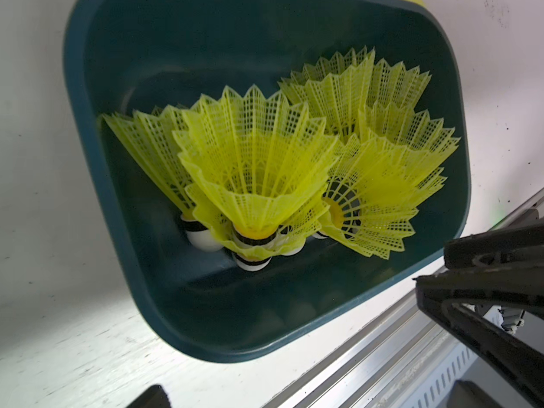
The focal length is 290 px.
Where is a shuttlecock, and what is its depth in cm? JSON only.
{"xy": [258, 151], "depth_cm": 14.7}
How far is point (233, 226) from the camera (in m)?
0.14
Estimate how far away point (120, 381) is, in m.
0.16
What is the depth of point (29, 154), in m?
0.14
